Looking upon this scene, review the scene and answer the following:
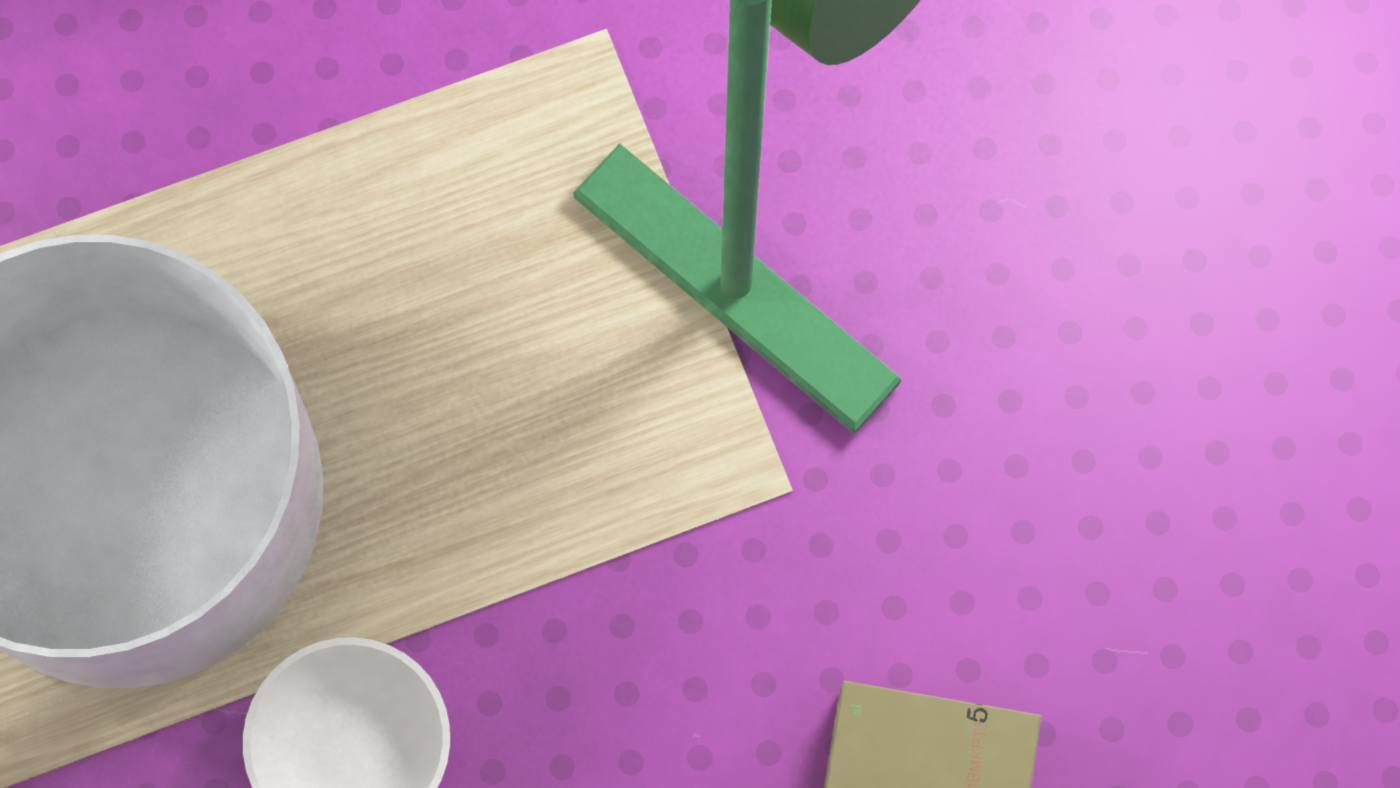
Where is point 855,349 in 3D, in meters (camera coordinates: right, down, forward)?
(0.066, -0.019, 1.214)

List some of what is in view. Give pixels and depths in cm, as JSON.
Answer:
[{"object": "bowl", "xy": [347, 721], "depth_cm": 118.1}]

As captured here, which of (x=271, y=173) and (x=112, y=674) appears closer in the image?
(x=112, y=674)

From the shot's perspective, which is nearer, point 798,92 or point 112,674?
point 112,674

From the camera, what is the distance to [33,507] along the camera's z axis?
1204 mm

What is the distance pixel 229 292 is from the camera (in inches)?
44.59

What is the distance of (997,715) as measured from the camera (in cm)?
116.0

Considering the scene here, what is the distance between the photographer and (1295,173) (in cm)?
124.9

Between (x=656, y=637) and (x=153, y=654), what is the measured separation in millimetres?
210

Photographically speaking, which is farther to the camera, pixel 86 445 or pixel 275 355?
pixel 86 445

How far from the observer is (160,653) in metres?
1.12

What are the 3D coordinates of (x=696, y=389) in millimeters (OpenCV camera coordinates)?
(-1, -2, 1221)

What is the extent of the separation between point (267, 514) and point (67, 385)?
0.10 metres

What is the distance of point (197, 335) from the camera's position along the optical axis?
122.3cm

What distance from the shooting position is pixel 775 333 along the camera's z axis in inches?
47.84

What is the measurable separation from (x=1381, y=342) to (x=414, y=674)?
436 mm

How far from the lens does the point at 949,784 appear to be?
3.781 ft

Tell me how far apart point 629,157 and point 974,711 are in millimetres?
281
